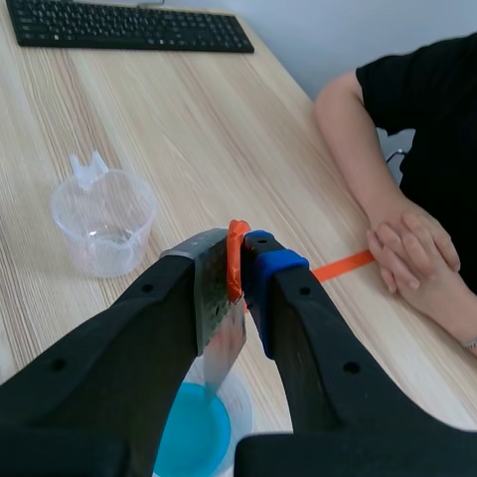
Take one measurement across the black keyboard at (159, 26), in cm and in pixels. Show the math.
True span: about 40.5 cm
Edges: (12, 22), (242, 29)
Span in the image = sqrt((242 - 12)^2 + (29 - 22)^2) = 230 px
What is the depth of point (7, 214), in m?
0.424
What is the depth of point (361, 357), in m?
0.069
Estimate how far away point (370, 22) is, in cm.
80.5
